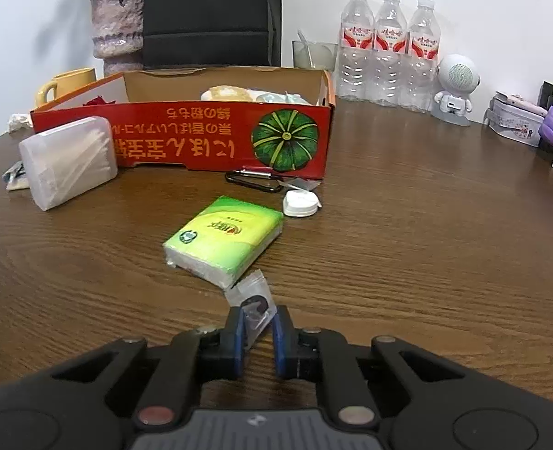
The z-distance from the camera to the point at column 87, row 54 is 70.1 centimeters.
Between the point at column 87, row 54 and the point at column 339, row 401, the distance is 94.1 centimeters.
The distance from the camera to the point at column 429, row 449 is 4.3 centimeters.
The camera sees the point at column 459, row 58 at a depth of 50.3 centimeters.
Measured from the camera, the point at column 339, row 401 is 6.0 centimeters away.
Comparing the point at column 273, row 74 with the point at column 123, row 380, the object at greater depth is the point at column 273, row 74.
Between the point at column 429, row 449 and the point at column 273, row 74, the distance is 49.4 centimeters.
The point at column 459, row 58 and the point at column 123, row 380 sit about 66.6 centimeters from each other.
